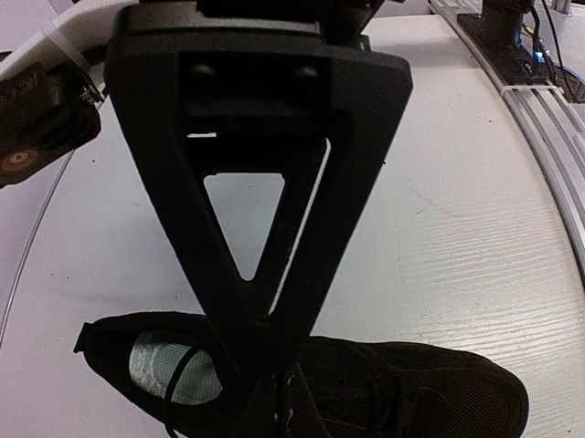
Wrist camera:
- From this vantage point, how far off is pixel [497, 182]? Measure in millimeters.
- Its depth is about 252 millimeters.
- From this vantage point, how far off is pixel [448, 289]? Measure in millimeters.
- Its depth is about 218 millimeters.
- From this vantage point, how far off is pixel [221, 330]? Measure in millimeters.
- Its depth is about 68 millimeters.
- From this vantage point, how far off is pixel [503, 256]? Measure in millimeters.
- Its depth is about 216 millimeters.
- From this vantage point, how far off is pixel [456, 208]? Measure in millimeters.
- Its depth is about 252 millimeters.
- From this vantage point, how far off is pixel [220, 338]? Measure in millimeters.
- Its depth is about 68 millimeters.
